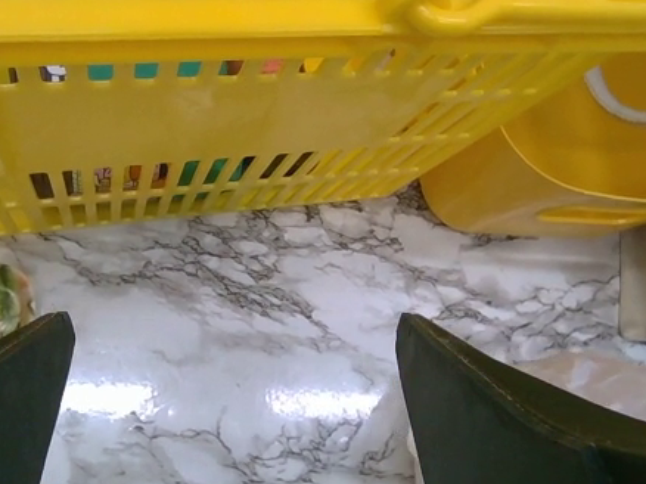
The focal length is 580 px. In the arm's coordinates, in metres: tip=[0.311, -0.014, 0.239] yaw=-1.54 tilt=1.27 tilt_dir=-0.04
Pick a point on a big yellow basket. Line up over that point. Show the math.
Big yellow basket: at (438, 12)
Spot straight below the gripper: (161, 421)
Gap right in the image ~ 0.058 m
Gap up in the image ~ 0.097 m
Image right, in the arm's axes = (cos(yaw), sin(yaw)) = (cos(-1.54), sin(-1.54)) = (0.031, -1.000)
Image up, in the arm's axes = (-sin(yaw), cos(yaw)) = (1.000, 0.031)
Move = gap right * image right + gap up * image up = 0.058 * (0.031, -1.000) + 0.097 * (1.000, 0.031) = (0.099, -0.055) m
Goal = tip + move = (0.311, -0.014) + (0.099, -0.055) = (0.410, -0.069) m
Length of the move = sqrt(0.099**2 + (-0.055)**2) = 0.113 m
Already lined up (within 0.02 m)? 0.113 >= 0.02, so no
